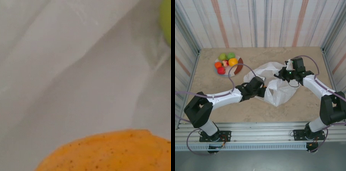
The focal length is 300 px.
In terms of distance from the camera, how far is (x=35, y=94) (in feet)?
0.628

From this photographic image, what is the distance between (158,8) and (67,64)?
83mm

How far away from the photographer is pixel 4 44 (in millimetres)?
199

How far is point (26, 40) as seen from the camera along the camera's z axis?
20.1cm

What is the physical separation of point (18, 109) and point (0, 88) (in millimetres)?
17

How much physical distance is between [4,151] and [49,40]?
3.02 inches

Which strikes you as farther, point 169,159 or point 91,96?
point 91,96

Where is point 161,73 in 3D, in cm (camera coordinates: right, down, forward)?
(5.4, -0.8, 20.6)

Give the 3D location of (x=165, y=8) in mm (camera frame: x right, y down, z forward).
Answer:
(51, -49, 185)

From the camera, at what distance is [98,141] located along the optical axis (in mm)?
88

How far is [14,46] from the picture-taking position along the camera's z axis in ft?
0.653

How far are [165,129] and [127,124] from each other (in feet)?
0.088

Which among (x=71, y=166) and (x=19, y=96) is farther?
(x=19, y=96)

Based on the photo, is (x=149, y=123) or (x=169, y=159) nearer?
(x=169, y=159)

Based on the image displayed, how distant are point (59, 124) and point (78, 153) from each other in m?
0.104

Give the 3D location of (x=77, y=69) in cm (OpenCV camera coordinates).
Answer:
(-0.5, -1.1, 20.0)

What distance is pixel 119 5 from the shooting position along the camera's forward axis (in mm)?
217

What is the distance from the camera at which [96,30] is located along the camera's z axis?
0.687ft

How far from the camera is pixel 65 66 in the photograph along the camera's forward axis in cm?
19.9

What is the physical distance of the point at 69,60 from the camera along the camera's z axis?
20.1 cm
